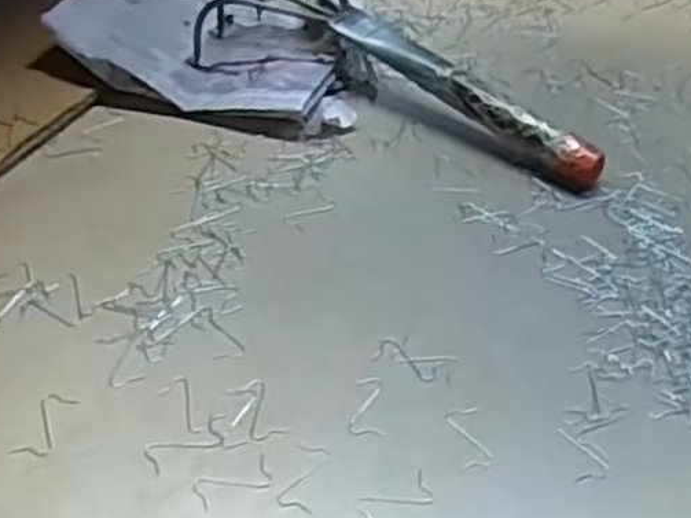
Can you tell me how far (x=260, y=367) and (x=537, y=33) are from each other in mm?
389

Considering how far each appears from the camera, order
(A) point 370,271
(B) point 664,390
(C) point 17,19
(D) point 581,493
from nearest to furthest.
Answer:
1. (D) point 581,493
2. (B) point 664,390
3. (A) point 370,271
4. (C) point 17,19

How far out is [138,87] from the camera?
62.5 centimetres

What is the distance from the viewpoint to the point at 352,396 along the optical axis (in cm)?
45.2

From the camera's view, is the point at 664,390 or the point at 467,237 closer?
the point at 664,390

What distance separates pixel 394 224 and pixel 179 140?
160 millimetres

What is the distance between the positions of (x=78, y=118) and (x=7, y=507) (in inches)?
11.41

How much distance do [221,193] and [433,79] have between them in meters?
0.159

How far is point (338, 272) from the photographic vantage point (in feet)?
1.690

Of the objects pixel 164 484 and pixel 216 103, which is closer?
pixel 164 484

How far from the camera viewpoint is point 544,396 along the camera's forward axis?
452mm

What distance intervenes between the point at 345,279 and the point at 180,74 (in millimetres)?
225

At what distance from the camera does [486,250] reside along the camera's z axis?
52.8 cm

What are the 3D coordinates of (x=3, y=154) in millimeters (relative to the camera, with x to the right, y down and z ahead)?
(-211, -65, 572)

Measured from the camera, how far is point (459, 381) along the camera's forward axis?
0.459 m

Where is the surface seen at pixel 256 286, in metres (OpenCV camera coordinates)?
(-0.049, 0.015, 0.506)

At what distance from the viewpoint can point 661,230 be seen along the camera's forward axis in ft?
1.772

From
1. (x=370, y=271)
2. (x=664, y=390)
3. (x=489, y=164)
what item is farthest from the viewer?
(x=489, y=164)

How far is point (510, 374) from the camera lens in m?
0.463

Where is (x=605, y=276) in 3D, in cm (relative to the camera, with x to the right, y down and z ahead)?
(15.0, 1.0, 51.2)

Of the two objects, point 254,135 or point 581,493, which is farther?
point 254,135

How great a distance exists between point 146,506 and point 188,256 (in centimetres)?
15.9

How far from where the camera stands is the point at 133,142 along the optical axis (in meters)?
0.598
